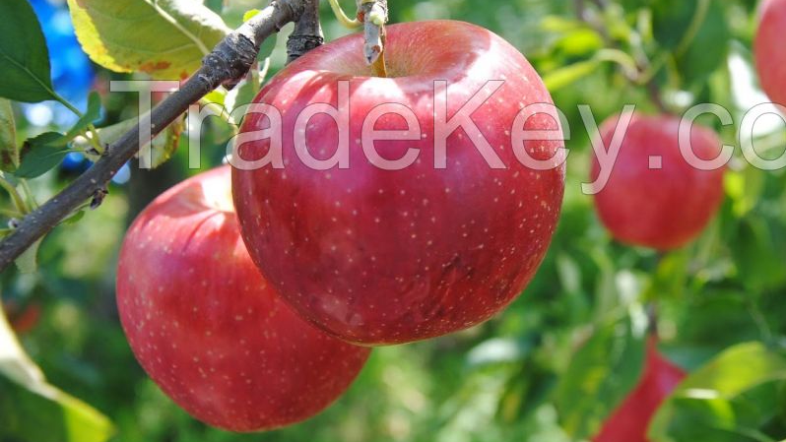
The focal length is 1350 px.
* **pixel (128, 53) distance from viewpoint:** 37.6 cm
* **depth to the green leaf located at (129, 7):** 36.7 cm
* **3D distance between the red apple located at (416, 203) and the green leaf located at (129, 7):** 10.6 cm
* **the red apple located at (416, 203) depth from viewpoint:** 32.1 cm
